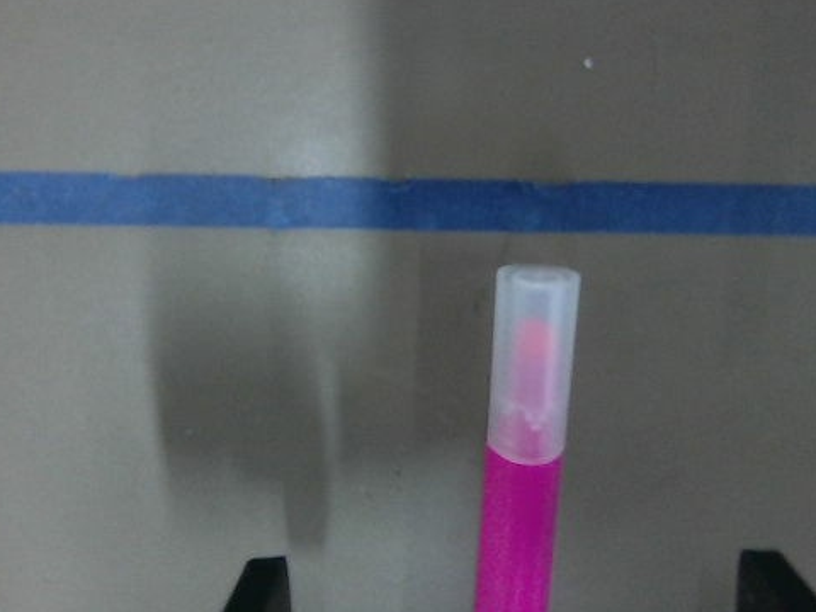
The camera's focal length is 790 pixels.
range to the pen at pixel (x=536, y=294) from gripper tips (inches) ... 2
